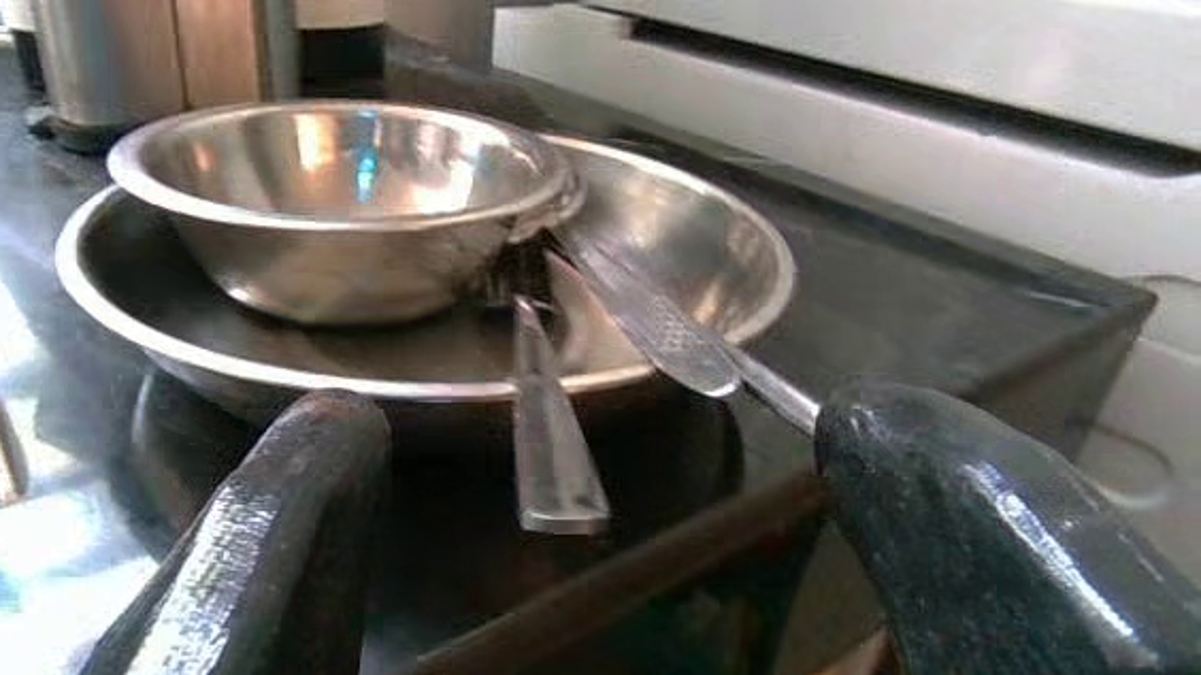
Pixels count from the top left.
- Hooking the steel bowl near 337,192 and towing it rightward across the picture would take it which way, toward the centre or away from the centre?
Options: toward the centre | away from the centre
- toward the centre
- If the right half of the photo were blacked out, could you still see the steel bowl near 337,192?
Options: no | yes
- yes
